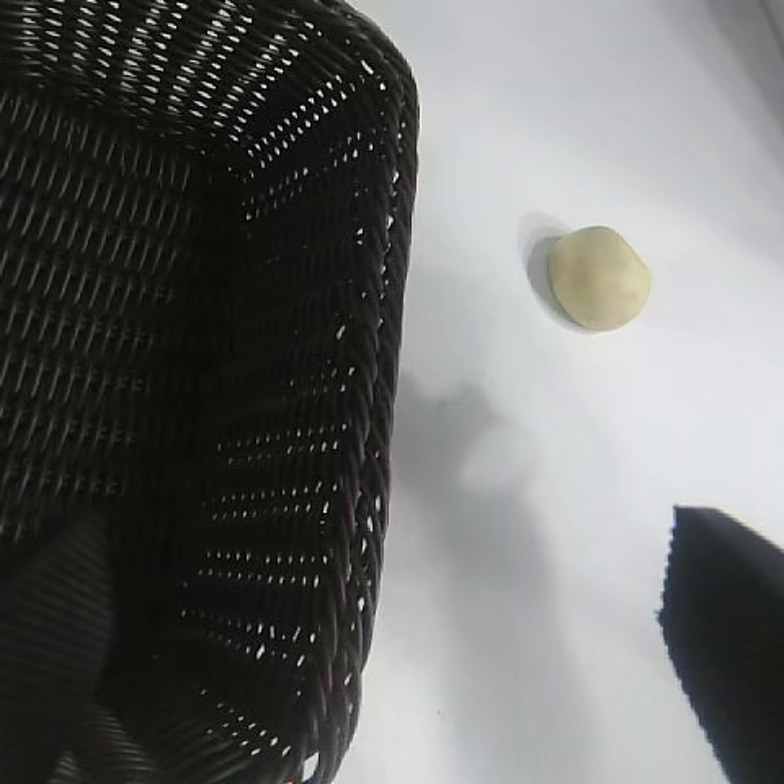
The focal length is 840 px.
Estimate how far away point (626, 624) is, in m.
0.55
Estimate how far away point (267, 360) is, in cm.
38.0
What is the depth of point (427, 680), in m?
0.46
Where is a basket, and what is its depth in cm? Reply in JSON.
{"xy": [355, 492], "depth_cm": 29.8}
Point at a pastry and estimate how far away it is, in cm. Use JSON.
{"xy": [598, 278], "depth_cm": 60.8}
